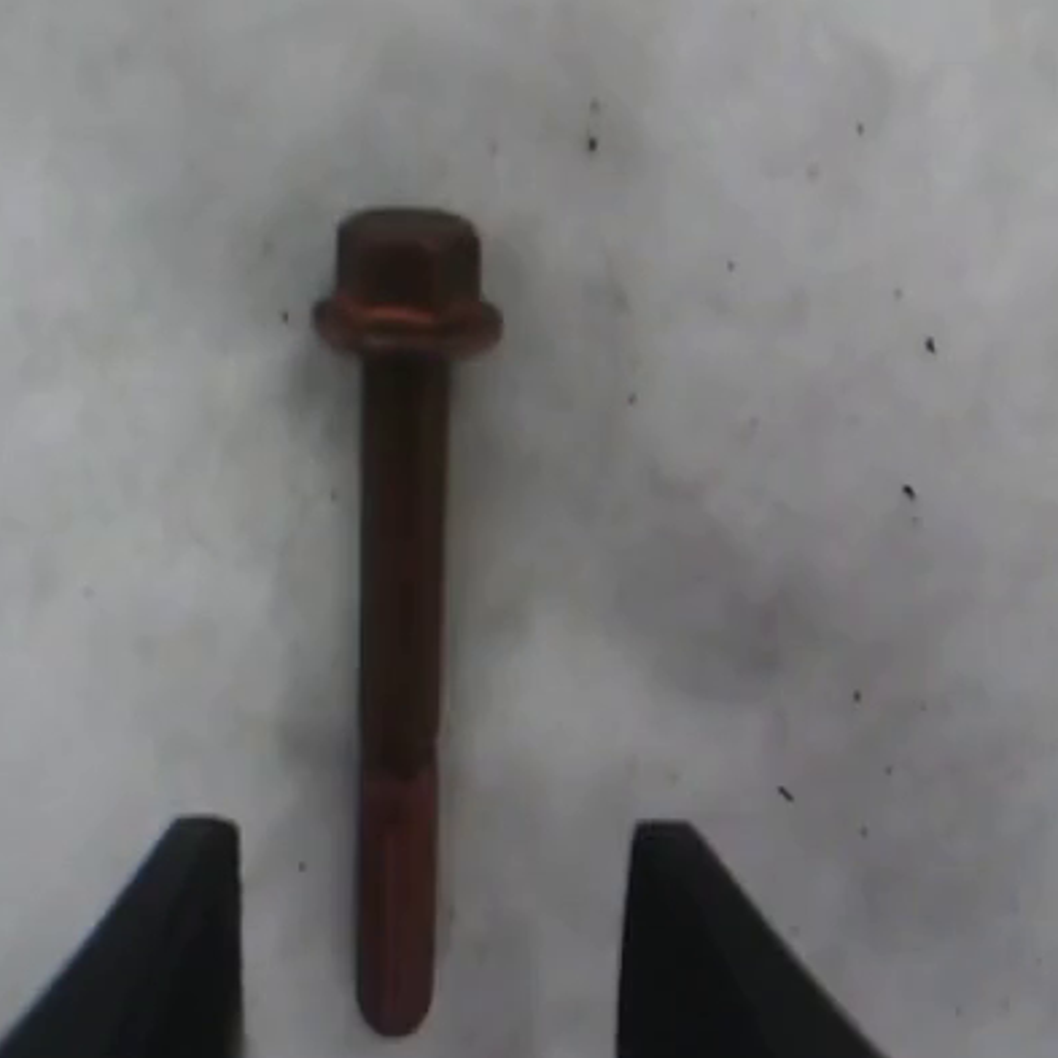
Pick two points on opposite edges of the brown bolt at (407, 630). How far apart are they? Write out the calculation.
Physical span ≈ 9.3 cm
Endpoints: (407, 208), (407, 1032)
Apparent span = 1032 - 208 = 824 px
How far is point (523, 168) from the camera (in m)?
0.139
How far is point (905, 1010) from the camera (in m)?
0.172
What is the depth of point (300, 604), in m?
0.146
